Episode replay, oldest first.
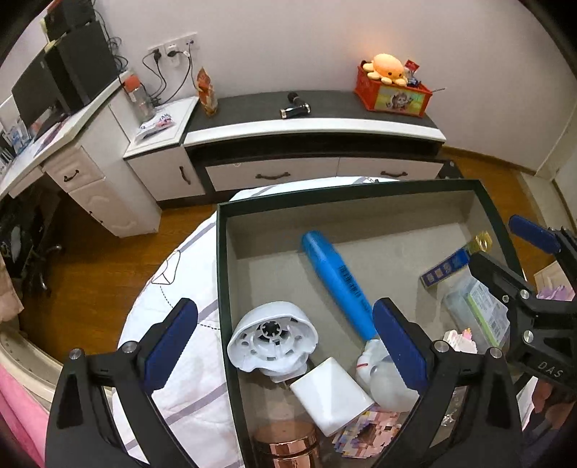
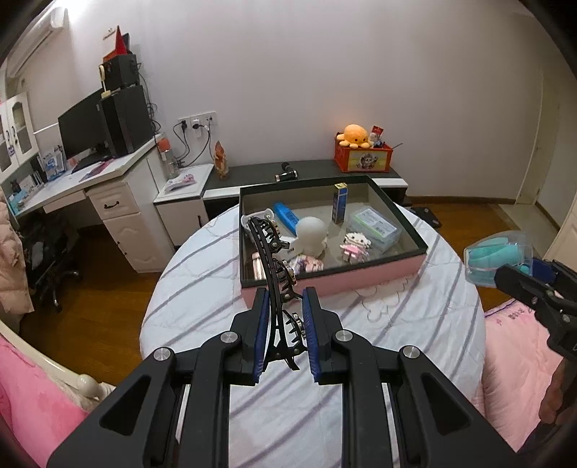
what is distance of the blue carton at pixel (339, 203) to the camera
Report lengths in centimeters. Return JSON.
{"result_cm": 38.6}

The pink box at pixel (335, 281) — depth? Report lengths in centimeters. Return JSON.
{"result_cm": 28.8}

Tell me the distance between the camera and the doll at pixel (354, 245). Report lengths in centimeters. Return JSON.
{"result_cm": 34.2}

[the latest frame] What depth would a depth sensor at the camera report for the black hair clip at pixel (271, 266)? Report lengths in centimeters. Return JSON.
{"result_cm": 12.6}

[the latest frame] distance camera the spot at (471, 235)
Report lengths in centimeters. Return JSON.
{"result_cm": 133.9}

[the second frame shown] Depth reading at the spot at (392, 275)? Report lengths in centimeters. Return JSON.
{"result_cm": 30.7}

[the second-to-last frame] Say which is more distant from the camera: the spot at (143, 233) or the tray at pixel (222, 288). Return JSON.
{"result": "spot at (143, 233)"}

